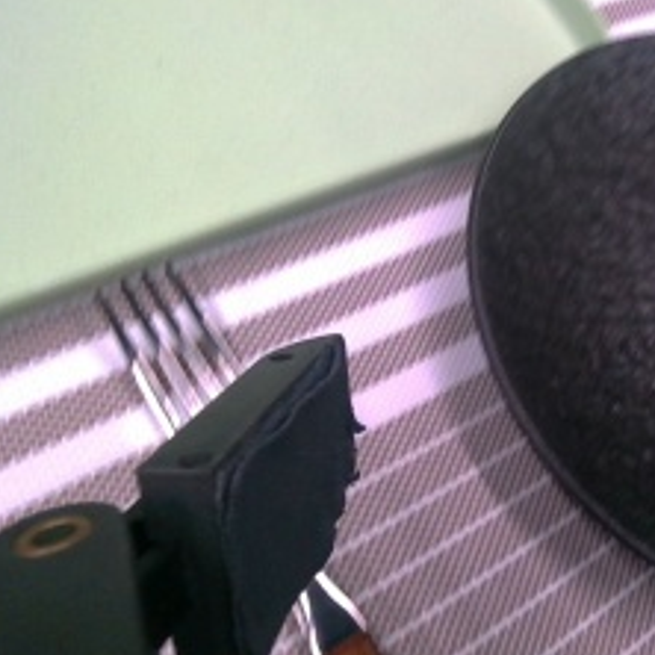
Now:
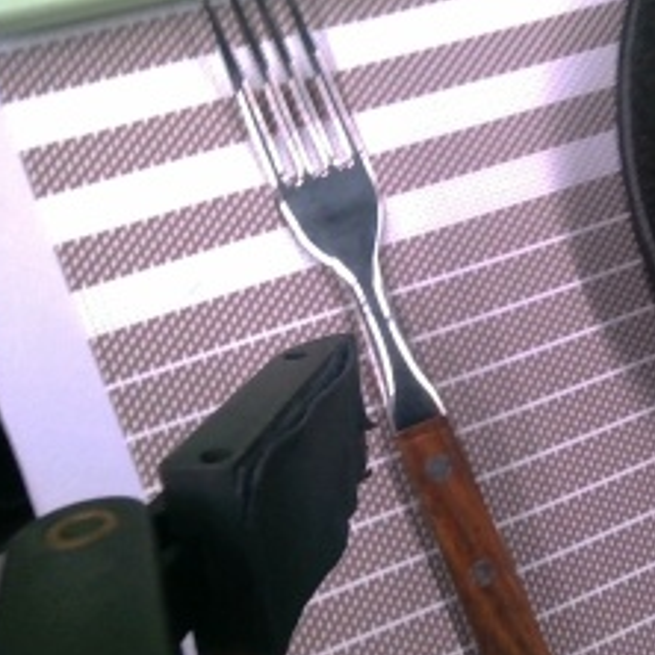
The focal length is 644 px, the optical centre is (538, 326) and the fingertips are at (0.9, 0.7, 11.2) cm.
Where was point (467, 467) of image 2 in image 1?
out of view
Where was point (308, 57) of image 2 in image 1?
[197, 323]
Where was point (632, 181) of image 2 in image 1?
[500, 371]
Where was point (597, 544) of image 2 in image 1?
out of view
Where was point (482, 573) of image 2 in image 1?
out of view
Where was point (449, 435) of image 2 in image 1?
[373, 649]
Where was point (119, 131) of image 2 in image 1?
[15, 416]
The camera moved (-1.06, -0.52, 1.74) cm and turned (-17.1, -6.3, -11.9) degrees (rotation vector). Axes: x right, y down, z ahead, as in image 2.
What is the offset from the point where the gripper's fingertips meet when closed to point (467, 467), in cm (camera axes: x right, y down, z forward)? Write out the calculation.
Same point in image 1: out of view, so can't triangulate
Estimated depth ~ 15.2 cm
Right of the camera = (x - centre x) * depth / focal length = (467 - 538) * 15.2 / 644 = -1.7 cm
Down from the camera = (y - centre y) * depth / focal length = (467 - 326) * 15.2 / 644 = 3.3 cm
Offset = (right, down, depth) - fingertips = (-1.7, 3.3, 15.2) - (0.9, 0.7, 11.2) = (-2.6, 2.6, 4.0) cm
Is that point where the fingertips would close? no
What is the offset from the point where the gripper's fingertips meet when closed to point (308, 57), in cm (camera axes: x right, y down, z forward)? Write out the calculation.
Same point in image 1: (197, 323)
Lens distortion: small, but the shift is too small to rely on once the turn is undone
Estimated depth ~ 15.8 cm
Right of the camera = (x - centre x) * depth / focal length = (308 - 538) * 15.8 / 644 = -5.6 cm
Down from the camera = (y - centre y) * depth / focal length = (57 - 326) * 15.8 / 644 = -6.6 cm
Offset = (right, down, depth) - fingertips = (-5.6, -6.6, 15.8) - (0.9, 0.7, 11.2) = (-6.5, -7.3, 4.6) cm
Is that point where the fingertips would close? no
